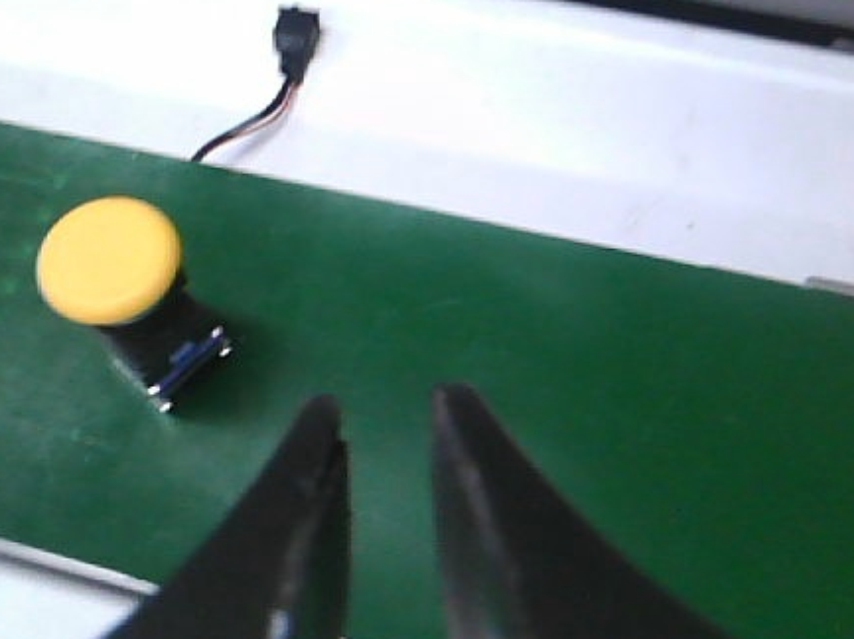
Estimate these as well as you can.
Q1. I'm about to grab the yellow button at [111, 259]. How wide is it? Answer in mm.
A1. about 38 mm

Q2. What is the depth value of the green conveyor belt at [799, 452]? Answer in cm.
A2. about 30.3 cm

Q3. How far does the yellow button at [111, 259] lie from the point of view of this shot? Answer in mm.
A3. about 260 mm

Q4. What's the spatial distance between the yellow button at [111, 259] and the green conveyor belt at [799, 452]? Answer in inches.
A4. about 8.5 in

